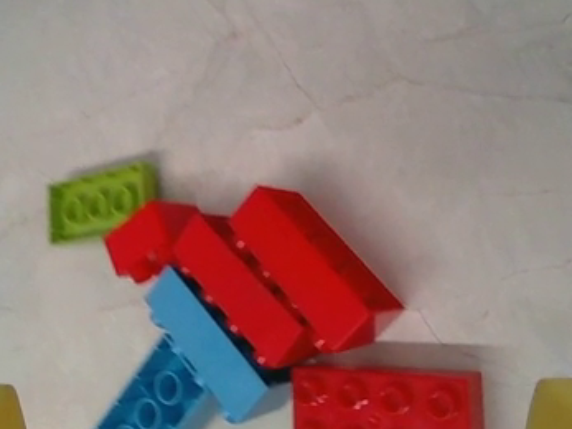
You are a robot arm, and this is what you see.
**The lime green brick at (93, 205) is the target. Which way does the red lego at (228, 274) have to move in the image to reach it, right or left?**
left

**Would you say the claw sits to the right of the red studded plastic brick at (386, 419)?**
no

**Quick one: in the image, is the red studded plastic brick at (386, 419) down or up from the red lego at (228, 274)?**
down

